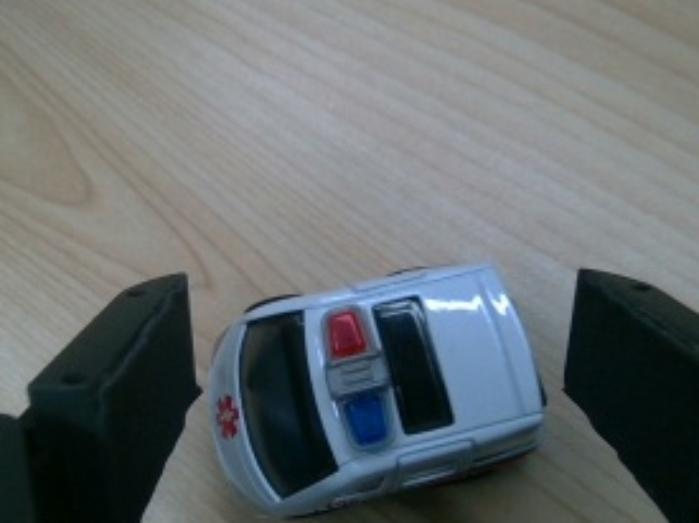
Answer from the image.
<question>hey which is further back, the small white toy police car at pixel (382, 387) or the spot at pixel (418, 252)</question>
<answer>Farther: the spot at pixel (418, 252)</answer>
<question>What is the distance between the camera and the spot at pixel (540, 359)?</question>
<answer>Somewhere near 12.8 centimetres.</answer>
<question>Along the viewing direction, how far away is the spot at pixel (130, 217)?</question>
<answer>Close to 13.9 centimetres.</answer>
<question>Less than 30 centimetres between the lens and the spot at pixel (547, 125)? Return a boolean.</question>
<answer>True</answer>
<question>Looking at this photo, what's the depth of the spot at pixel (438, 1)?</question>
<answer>Roughly 15.8 centimetres.</answer>
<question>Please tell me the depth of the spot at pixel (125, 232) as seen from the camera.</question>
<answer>Depth: 13.7 centimetres.</answer>
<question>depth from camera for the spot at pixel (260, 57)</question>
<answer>I'd estimate 15.3 centimetres.</answer>
